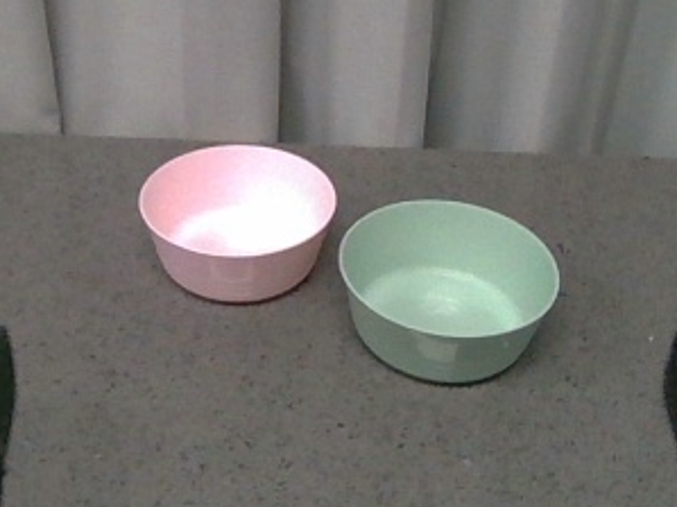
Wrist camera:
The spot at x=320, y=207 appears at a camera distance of 0.559 metres.
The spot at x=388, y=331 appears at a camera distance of 0.470 metres.
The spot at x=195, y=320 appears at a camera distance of 0.520 metres.
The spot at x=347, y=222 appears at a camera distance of 0.607 metres.
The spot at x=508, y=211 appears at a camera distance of 0.628 metres.
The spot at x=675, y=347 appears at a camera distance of 0.103 metres.
